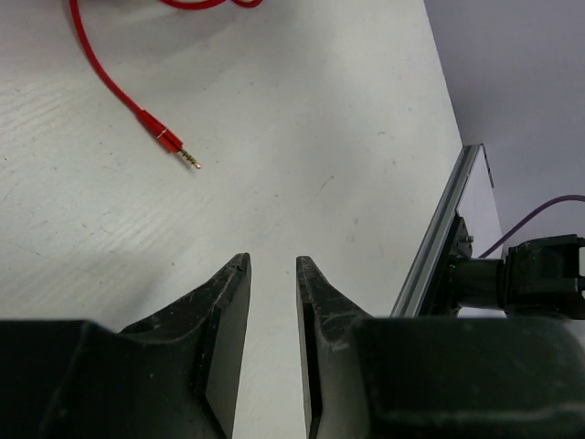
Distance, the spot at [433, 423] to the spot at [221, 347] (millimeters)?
roughly 72 mm
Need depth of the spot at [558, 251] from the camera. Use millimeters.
It's 368 mm away.
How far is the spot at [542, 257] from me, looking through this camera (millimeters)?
About 373 mm.
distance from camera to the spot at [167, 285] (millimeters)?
The depth is 177 mm.
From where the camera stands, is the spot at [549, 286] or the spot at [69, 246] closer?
The spot at [69, 246], I think.
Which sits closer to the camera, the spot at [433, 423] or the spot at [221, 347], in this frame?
The closer one is the spot at [433, 423].
